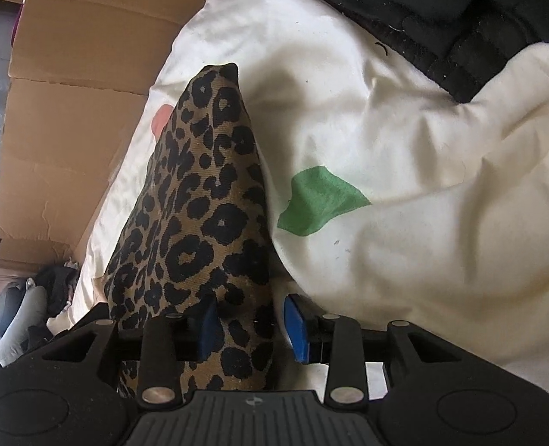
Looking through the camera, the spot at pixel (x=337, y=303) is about 0.128 m away.
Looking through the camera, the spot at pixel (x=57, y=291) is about 0.640 m away.
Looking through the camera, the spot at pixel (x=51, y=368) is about 0.054 m away.
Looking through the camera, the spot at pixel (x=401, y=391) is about 0.056 m away.
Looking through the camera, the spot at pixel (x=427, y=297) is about 0.105 m away.
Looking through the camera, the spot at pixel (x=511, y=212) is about 0.091 m away.
